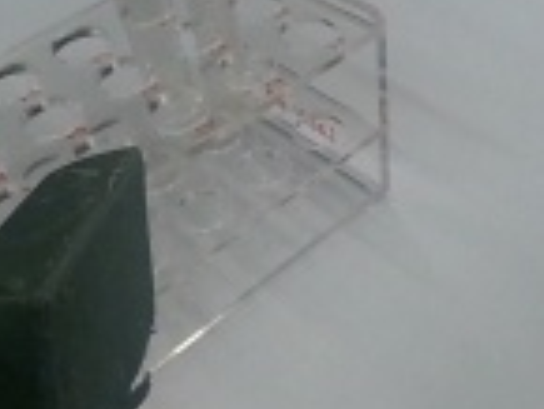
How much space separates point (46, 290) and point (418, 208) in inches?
8.59

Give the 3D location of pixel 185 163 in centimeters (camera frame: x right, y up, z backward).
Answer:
(-2.2, 1.0, -21.1)

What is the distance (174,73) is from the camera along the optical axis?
0.768 ft

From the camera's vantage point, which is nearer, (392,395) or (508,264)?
(392,395)

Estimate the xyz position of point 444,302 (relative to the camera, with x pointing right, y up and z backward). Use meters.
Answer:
(0.054, -0.030, -0.249)

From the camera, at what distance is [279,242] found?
10.66 inches

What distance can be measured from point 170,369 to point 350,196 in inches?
3.40

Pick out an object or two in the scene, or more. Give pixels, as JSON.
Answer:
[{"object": "clear rack", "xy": [43, 166]}]

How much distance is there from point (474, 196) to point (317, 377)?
8.8cm

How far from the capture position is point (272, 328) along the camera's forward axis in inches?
9.85

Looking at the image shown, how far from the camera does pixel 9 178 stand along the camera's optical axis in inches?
8.25

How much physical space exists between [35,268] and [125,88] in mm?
165

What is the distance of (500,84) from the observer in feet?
1.050

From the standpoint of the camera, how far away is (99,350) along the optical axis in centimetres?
8.1

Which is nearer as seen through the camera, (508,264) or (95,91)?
(95,91)

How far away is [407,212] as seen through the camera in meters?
0.277

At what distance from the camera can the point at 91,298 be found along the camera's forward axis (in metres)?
0.080
